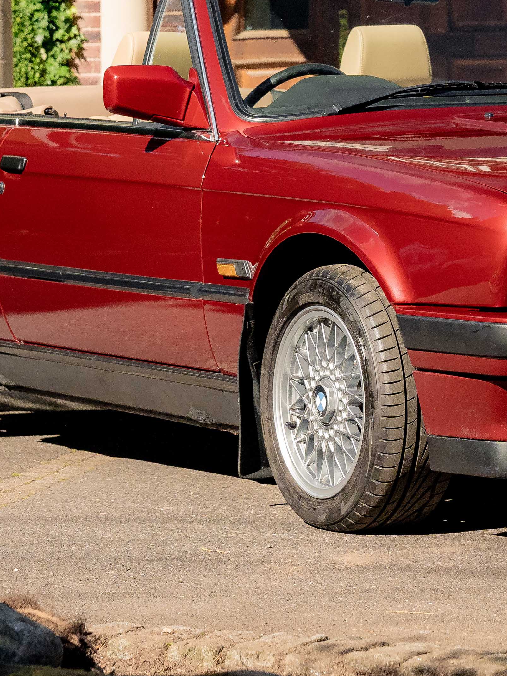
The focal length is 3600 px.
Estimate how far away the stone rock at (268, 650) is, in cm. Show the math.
Opposite edges: (221, 667), (327, 638)
Physical span: about 21.5 cm
Span in the image = sqrt((327 - 221)^2 + (667 - 638)^2) = 110 px
Depth = focal length * physical span / span in the image = 3600 * 21.5 / 110 = 703.6 cm
